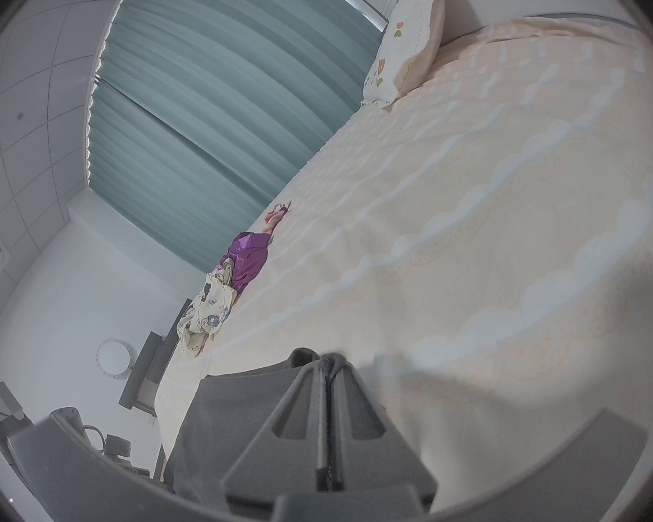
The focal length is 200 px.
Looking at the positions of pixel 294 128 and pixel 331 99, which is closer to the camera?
pixel 331 99

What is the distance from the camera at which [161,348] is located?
1.88 meters

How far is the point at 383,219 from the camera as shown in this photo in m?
0.17

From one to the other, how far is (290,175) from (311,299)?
1601 mm

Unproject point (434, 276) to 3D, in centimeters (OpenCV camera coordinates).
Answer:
(6.1, 0.9, 10.4)

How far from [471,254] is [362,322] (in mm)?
78

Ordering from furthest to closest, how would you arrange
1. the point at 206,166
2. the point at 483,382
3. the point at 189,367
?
the point at 206,166, the point at 189,367, the point at 483,382

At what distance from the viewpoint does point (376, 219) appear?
182 mm

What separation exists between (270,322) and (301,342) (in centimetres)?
8.4

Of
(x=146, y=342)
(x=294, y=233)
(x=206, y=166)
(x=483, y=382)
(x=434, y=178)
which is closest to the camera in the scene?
(x=483, y=382)

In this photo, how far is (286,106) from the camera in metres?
1.18

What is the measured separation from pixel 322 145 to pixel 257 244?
1227mm

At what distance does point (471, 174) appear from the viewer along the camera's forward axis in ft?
0.38

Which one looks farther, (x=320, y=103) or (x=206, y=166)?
(x=206, y=166)

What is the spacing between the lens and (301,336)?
0.17 metres

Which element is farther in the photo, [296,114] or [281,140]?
[281,140]

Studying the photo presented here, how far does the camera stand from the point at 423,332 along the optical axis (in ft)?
0.30

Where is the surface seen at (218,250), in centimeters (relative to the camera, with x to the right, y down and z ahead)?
(-136.4, -12.8, 231.1)

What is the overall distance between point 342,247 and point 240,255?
32.9cm

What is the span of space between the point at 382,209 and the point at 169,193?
97.04 inches

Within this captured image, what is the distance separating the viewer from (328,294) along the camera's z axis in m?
0.17

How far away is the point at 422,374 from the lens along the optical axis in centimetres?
7.8

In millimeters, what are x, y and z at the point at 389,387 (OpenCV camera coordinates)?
(31, 62, 86)
